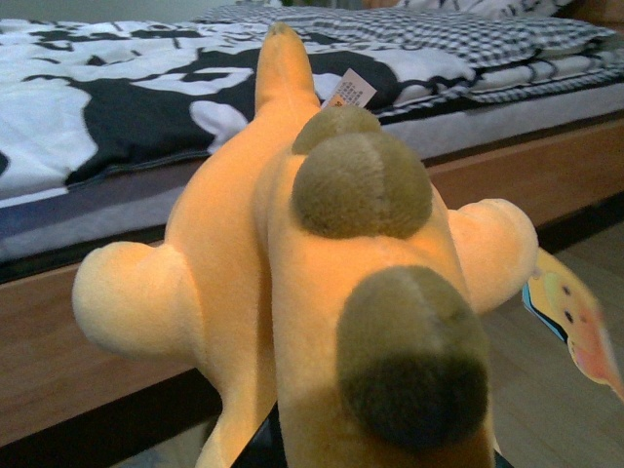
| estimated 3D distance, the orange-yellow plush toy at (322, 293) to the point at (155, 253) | 0.095 meters |
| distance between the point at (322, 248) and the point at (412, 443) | 0.031 meters |
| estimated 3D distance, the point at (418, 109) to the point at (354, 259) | 0.435 meters |
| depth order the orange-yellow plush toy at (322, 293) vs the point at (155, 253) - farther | The point at (155, 253) |
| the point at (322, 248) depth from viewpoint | 0.065 meters |
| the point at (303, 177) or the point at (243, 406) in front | The point at (303, 177) |
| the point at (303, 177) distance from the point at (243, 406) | 0.083 meters |
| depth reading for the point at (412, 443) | 0.049 meters |
